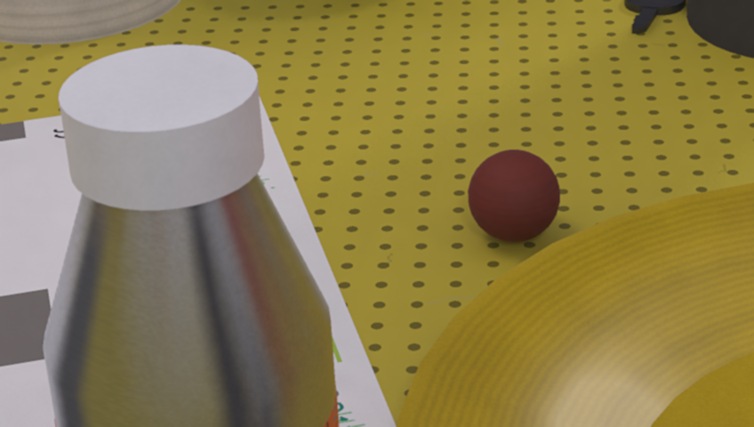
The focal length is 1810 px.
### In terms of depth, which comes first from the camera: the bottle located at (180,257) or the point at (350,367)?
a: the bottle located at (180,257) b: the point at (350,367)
a

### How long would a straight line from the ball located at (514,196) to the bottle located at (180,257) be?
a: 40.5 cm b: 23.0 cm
b

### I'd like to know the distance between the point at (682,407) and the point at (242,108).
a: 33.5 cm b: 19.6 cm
b

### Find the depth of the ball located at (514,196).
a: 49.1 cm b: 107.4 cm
a

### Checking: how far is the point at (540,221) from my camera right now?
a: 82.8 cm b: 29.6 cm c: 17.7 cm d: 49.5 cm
d

